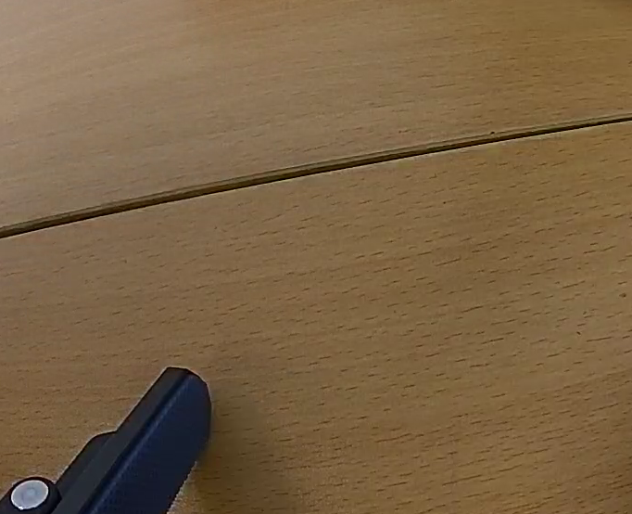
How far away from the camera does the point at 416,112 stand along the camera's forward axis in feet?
0.49

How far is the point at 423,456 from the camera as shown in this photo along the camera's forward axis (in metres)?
0.10

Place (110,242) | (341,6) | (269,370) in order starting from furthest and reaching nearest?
(341,6), (110,242), (269,370)

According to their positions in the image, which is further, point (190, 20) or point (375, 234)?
point (190, 20)

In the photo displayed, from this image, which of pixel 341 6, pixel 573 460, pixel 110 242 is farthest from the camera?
pixel 341 6

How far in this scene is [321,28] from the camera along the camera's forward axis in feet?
0.58

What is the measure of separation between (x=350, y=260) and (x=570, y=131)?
0.222 feet

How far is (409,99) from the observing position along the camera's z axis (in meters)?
0.15

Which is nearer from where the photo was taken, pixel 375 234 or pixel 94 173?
pixel 375 234

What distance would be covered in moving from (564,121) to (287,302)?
87 millimetres

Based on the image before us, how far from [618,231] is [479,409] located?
5.4cm

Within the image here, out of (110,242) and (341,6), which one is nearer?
(110,242)

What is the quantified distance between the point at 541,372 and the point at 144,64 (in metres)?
0.16

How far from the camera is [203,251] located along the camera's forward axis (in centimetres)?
14.0

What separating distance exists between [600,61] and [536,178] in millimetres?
52

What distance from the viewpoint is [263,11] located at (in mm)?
189

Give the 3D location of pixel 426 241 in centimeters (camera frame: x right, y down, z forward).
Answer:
(2.5, -0.3, 12.8)

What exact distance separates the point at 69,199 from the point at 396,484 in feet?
0.39

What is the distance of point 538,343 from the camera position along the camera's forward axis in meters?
0.11

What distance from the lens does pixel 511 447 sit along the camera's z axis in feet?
0.33

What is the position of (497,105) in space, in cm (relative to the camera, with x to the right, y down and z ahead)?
(4.9, -4.1, 14.6)

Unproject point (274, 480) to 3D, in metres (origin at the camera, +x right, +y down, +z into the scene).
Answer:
(-0.010, 0.044, 0.108)

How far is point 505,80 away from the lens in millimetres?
150
